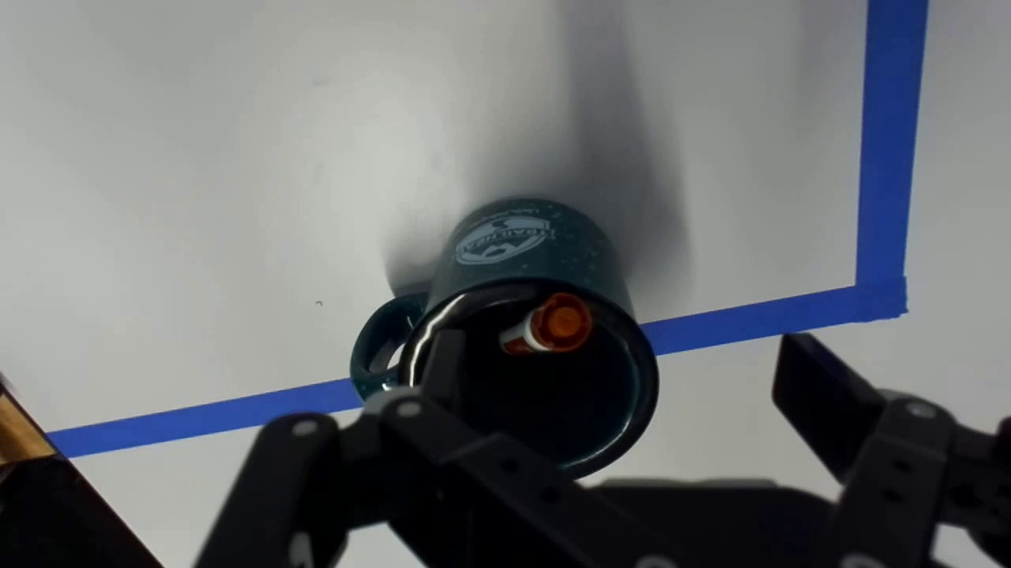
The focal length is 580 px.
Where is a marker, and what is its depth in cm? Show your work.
Location: (553, 330)
Edge pixels: (532, 310), (563, 352)
Size in the image = √((563 - 532)² + (352 - 310)²) = 52 px
Actual size ≈ 1.7 cm
Depth = focal length × actual size / size in the image = 580 × 1.7 / 52 = 19.0 cm
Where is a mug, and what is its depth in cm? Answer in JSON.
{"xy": [528, 261], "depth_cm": 21.4}
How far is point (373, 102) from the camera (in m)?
0.263
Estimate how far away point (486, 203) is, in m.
0.285
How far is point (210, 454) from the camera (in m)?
0.381
